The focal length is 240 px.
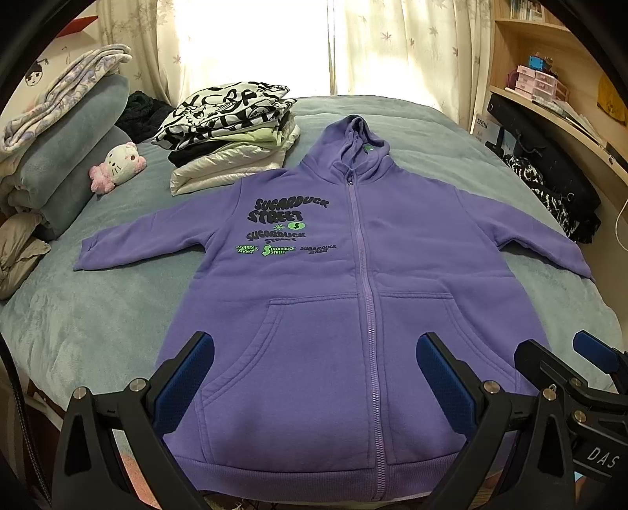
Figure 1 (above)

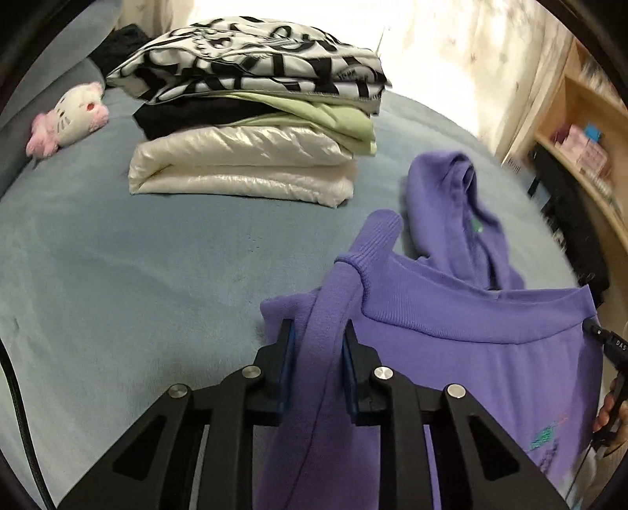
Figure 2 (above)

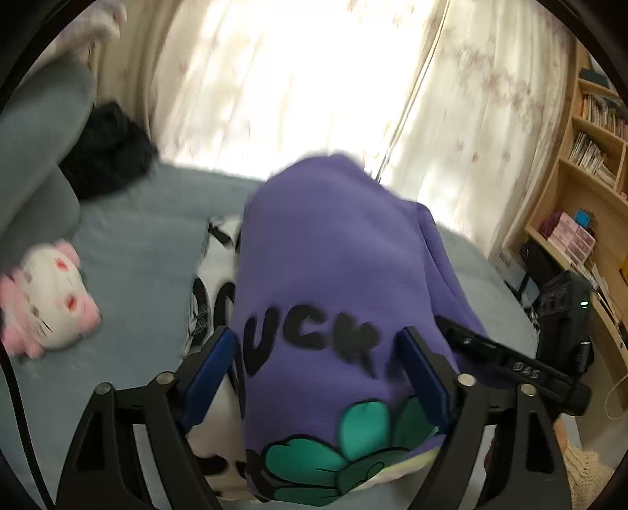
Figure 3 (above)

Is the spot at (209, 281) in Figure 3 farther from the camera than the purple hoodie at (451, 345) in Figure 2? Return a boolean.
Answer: true
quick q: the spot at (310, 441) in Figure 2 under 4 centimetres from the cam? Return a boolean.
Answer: false
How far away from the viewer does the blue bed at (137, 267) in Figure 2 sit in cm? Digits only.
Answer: 17.6
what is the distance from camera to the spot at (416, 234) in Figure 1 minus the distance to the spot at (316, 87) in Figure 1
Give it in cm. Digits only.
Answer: -71.8
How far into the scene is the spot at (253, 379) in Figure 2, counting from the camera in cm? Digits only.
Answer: 7.2
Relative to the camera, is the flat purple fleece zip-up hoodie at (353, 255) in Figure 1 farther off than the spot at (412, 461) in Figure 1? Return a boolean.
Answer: true
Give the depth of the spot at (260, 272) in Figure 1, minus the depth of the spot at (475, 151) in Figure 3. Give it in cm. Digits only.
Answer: -48.0
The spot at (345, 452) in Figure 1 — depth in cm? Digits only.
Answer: 15.3
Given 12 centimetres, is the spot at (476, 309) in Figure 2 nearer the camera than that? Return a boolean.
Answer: false
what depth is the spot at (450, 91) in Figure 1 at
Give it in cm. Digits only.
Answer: 86.7
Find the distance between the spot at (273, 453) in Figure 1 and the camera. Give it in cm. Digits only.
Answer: 15.5
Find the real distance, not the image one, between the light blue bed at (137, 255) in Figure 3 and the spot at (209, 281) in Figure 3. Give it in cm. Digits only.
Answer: 27.1
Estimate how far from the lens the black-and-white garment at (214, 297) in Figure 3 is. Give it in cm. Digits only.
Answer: 20.5
